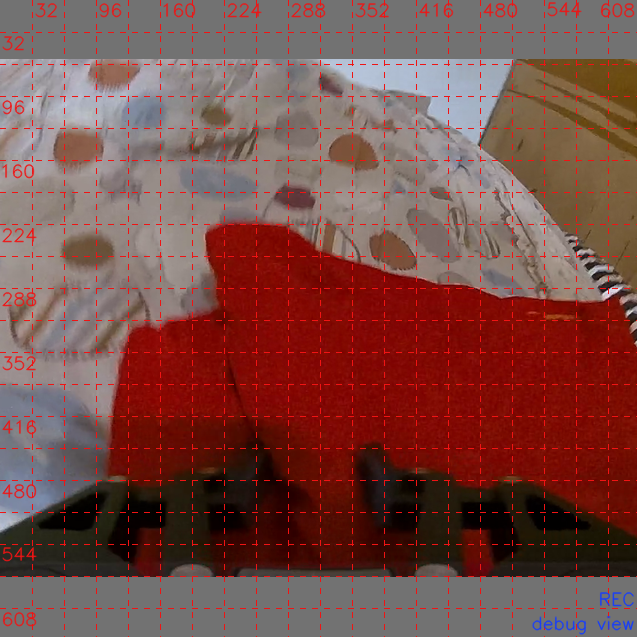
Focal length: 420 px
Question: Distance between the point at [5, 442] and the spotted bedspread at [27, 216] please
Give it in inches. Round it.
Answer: roughly 7 inches

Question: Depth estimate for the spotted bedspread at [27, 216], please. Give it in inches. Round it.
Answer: roughly 10 inches

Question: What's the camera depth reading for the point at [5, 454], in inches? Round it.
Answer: roughly 5 inches

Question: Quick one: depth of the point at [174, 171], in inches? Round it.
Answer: roughly 14 inches

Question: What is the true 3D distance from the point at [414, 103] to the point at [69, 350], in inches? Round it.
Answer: roughly 47 inches

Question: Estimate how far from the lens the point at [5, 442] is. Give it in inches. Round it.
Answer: roughly 5 inches

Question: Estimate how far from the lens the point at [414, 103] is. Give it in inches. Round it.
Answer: roughly 43 inches

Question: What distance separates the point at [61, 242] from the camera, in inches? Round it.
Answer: roughly 9 inches

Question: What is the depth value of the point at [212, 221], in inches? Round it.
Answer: roughly 12 inches

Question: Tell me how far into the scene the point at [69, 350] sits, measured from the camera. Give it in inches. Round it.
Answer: roughly 7 inches

